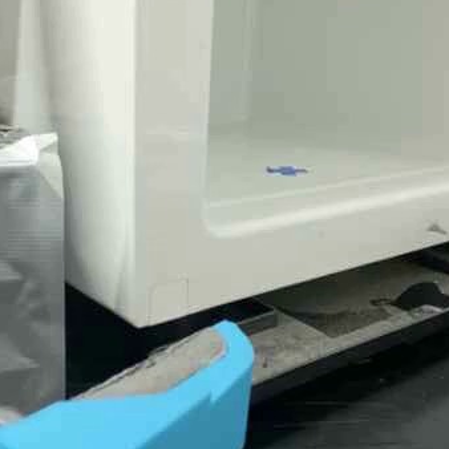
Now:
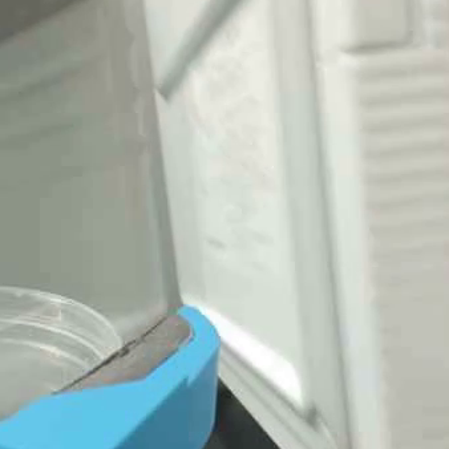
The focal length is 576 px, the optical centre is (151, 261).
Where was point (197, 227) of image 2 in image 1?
out of view
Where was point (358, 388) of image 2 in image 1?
out of view
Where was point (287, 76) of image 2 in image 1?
out of view
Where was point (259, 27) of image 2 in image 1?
out of view
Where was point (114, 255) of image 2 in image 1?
out of view
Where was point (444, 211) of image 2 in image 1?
out of view
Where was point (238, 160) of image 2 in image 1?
out of view
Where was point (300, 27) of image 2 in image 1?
out of view
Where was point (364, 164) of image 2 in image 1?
out of view
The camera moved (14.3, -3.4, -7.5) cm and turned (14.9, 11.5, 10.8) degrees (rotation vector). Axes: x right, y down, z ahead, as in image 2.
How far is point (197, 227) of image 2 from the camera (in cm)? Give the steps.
Match in image 1: out of view, so can't triangulate
Depth by eye: about 39.0 cm
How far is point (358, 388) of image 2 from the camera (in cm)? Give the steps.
Match in image 1: out of view, so can't triangulate
Depth by eye: about 18.0 cm
